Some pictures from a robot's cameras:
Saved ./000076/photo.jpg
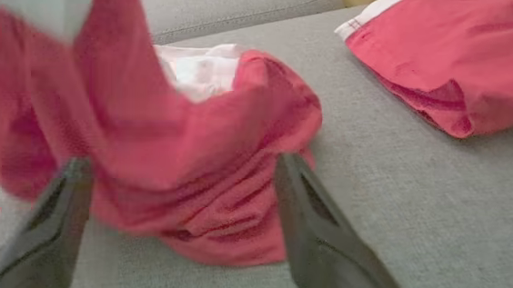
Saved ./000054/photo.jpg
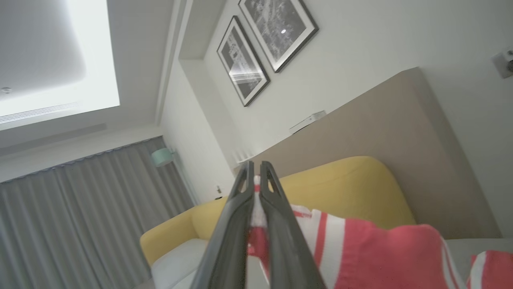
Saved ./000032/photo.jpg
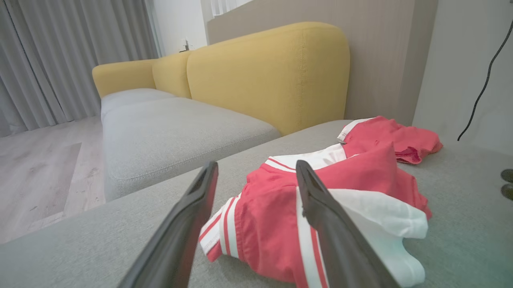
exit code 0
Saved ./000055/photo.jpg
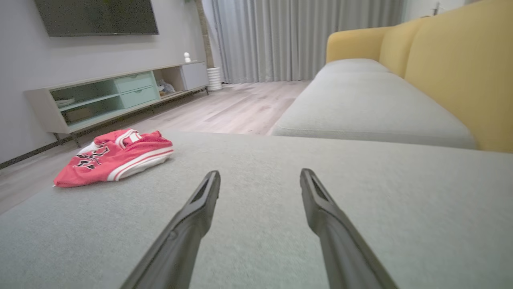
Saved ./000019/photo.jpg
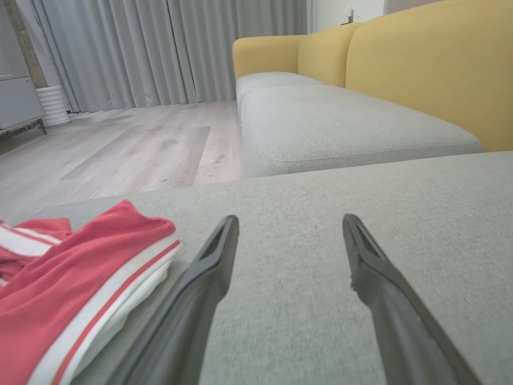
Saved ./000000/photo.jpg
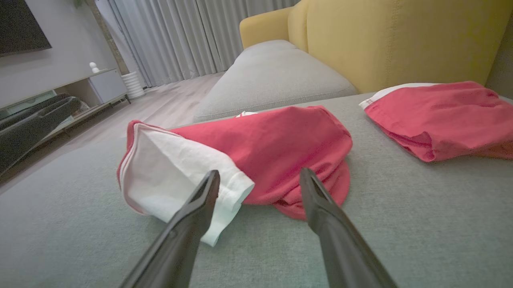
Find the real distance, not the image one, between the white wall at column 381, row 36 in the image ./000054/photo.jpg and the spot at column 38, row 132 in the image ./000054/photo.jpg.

The distance is about 370.8cm.

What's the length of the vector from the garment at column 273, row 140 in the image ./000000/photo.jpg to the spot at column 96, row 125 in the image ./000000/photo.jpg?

I'd say 283.8cm.

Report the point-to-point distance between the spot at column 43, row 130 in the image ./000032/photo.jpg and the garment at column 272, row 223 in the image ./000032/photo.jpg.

~354.3cm

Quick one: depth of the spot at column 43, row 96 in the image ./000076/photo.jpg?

It's roughly 18.1cm from the lens.

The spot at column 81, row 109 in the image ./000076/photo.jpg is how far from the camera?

It's 18.9cm away.

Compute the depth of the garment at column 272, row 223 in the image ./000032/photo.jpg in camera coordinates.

Somewhere near 14.6cm.

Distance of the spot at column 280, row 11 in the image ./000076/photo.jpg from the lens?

About 66.6cm.

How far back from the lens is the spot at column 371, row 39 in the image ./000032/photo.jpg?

It's about 70.7cm away.

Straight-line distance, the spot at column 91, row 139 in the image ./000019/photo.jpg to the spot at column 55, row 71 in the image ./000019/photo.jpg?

Roughly 176.5cm.

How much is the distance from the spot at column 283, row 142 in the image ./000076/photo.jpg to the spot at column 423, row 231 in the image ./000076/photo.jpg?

Close to 7.8cm.

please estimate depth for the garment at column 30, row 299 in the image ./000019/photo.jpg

About 16.2cm from the camera.

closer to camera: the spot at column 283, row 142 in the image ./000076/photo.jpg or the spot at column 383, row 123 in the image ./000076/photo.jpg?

The nearer one is the spot at column 283, row 142 in the image ./000076/photo.jpg.

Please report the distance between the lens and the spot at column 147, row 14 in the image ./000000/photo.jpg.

313.1cm, roughly.

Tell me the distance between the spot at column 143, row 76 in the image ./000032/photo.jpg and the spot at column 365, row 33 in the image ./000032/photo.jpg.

Just about 246.6cm.

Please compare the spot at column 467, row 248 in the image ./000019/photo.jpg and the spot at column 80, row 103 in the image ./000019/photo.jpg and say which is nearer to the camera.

The spot at column 467, row 248 in the image ./000019/photo.jpg.

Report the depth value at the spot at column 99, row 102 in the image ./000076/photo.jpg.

The spot at column 99, row 102 in the image ./000076/photo.jpg sits about 20.1cm away.

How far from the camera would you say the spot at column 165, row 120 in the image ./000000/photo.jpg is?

186.0cm, roughly.

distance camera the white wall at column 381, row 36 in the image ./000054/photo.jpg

Depth: 91.8cm.

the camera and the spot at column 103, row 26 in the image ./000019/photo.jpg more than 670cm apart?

no

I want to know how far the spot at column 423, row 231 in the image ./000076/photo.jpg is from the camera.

The camera is 22.5cm from the spot at column 423, row 231 in the image ./000076/photo.jpg.

